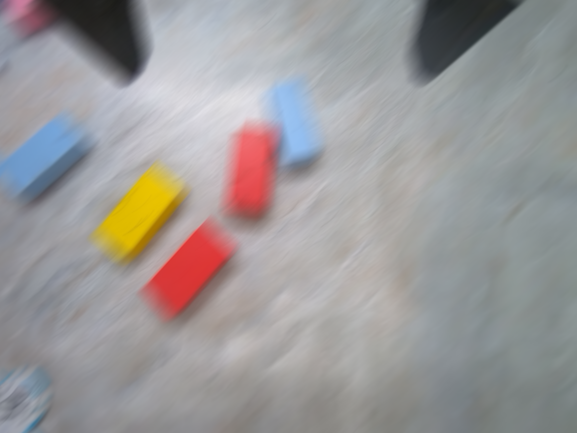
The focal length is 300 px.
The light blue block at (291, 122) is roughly 3cm across.
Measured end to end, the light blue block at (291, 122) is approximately 6cm.
